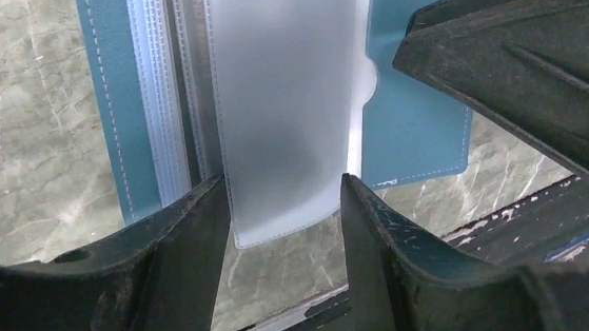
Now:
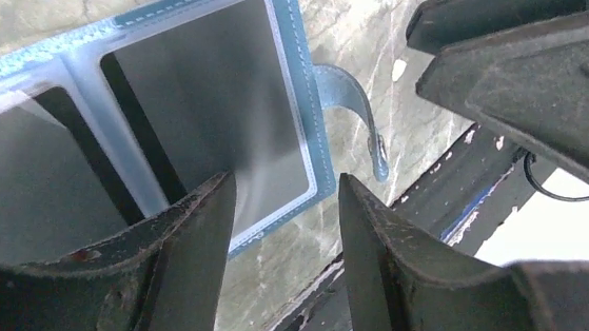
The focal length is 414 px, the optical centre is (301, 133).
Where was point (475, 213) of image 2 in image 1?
[581, 248]
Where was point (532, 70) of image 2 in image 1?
moved
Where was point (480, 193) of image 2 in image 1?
out of view
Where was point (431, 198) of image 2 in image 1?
[552, 211]
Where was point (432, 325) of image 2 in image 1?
on the gripper
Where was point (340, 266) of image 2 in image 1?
[468, 234]
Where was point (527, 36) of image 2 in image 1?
moved
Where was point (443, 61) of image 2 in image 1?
moved
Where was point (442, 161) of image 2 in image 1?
[571, 180]
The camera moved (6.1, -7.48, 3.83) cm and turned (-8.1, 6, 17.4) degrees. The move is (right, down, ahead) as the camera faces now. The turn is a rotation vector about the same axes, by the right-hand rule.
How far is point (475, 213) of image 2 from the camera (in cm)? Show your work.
In image 1: (581, 248)
Lens distortion: small
Without the rotation = (581, 248) rotated by (8.1, -6, -17.4) degrees = (530, 108)
Shift in y = 108 − 213 = -105 px
Pixels from centre = 108 − 133 = -25 px
Depth = (focal length × move down − pixels from centre × move ahead) / shift = (414 × (-7.48) − (-25) × 3.83) / (-105) = (-3096.72 − (-95.75)) / (-105) = -3000.97 / (-105) = 28.6 cm
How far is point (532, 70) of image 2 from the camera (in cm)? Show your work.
In image 1: it moved, so can't triangulate
Depth ≈ 9.2 cm
